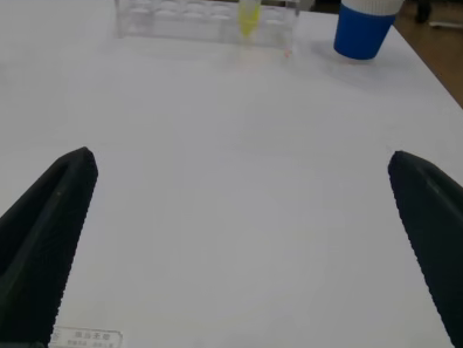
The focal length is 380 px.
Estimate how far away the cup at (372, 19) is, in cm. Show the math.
True size ≈ 6.3 cm
Endpoints: (340, 14), (392, 23)
Apparent size = sqrt((392 - 340)^2 + (23 - 14)^2) = 53 px
Distance from the camera = focal length * true size / apparent size = 380 * 6.3 / 53 = 45.2 cm
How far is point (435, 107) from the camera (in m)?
0.43
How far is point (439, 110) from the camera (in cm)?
42.8
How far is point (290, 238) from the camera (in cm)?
28.0
